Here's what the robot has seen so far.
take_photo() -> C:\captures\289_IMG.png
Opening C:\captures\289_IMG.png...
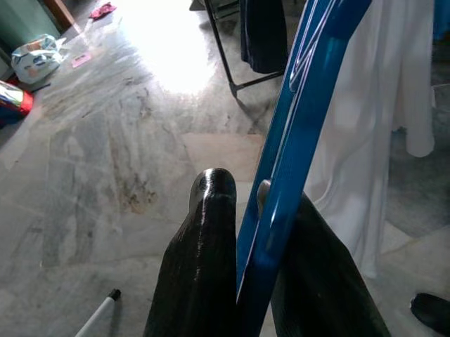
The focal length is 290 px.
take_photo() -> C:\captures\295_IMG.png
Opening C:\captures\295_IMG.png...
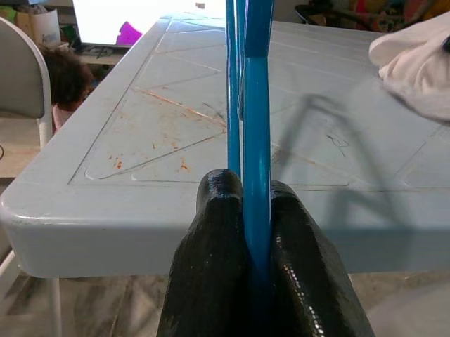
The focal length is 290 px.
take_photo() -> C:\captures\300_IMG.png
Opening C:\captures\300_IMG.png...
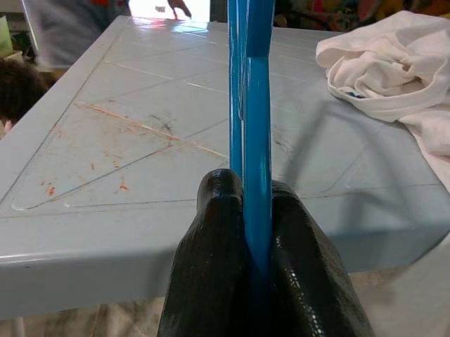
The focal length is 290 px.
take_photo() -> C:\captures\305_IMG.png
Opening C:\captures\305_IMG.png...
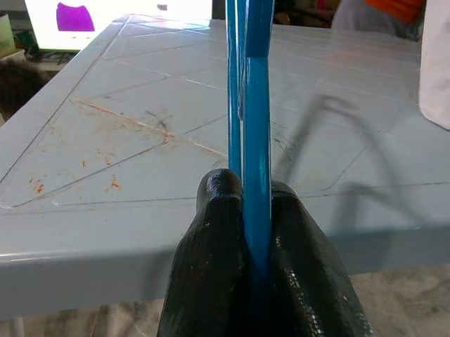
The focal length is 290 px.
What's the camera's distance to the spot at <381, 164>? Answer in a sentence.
The camera is 20.8 centimeters from the spot at <381, 164>.
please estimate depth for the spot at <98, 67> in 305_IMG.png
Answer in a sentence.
I'd say 34.2 centimeters.
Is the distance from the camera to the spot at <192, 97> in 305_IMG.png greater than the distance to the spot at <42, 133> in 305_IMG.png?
yes
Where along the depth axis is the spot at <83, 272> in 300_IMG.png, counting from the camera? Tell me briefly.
14.8 centimeters.
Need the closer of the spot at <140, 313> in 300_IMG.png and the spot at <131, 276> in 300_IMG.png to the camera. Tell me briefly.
Going with the spot at <131, 276> in 300_IMG.png.
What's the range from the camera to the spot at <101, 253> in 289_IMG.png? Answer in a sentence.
I'd estimate 93.8 centimeters.
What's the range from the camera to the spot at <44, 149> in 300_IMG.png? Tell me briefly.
Close to 20.4 centimeters.
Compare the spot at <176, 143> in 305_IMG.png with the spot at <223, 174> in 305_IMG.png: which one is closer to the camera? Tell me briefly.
The spot at <223, 174> in 305_IMG.png, by the look of it.
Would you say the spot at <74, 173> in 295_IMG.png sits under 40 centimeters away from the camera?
yes
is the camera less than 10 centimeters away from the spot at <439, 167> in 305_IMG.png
no
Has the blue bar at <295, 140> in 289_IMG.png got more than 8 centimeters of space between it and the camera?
no
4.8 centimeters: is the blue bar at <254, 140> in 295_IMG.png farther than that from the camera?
yes
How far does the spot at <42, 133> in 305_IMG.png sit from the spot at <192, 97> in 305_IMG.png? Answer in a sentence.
It comes to 13.3 centimeters.
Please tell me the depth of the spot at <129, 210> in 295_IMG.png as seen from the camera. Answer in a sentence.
The spot at <129, 210> in 295_IMG.png sits about 15.2 centimeters away.
